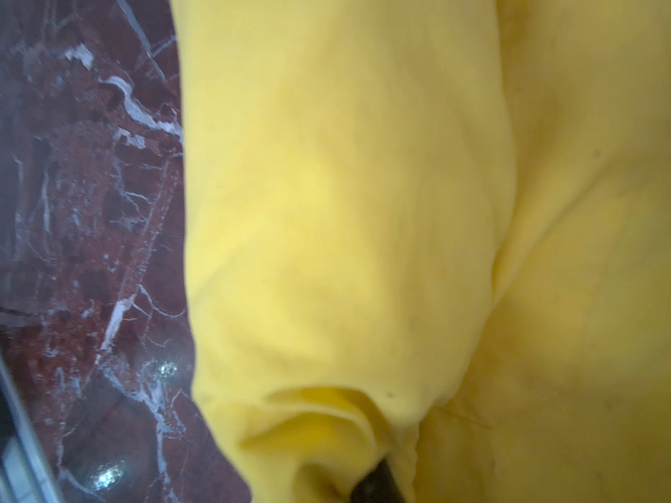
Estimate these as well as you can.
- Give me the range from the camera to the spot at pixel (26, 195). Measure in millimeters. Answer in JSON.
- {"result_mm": 246}
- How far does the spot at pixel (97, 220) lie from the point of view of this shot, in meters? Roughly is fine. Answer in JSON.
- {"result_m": 0.20}
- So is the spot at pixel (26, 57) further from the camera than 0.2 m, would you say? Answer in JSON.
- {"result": true}
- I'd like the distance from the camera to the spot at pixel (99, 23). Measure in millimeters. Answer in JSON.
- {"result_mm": 227}
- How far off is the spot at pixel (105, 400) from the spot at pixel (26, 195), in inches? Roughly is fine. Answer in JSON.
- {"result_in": 8}
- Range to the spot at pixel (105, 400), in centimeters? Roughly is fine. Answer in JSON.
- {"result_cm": 18}
